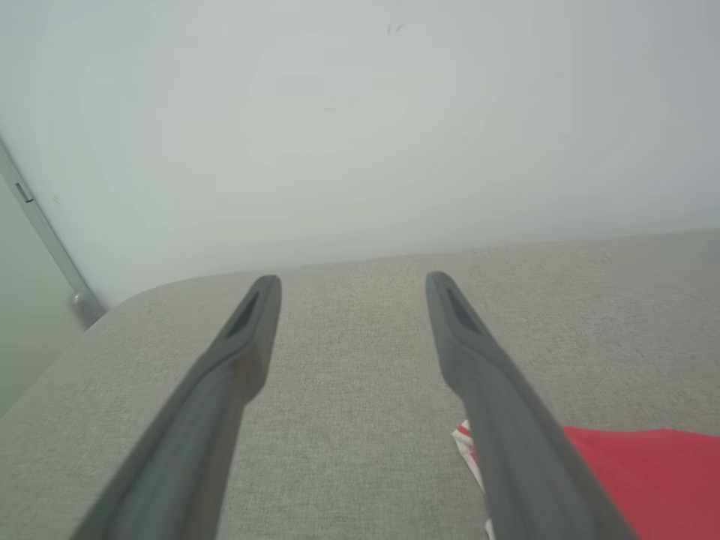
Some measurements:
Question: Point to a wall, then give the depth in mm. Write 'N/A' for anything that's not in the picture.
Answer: (373, 113), 544 millimetres

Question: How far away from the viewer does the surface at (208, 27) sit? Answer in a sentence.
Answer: The distance between the lens and the surface at (208, 27) is 502 millimetres.

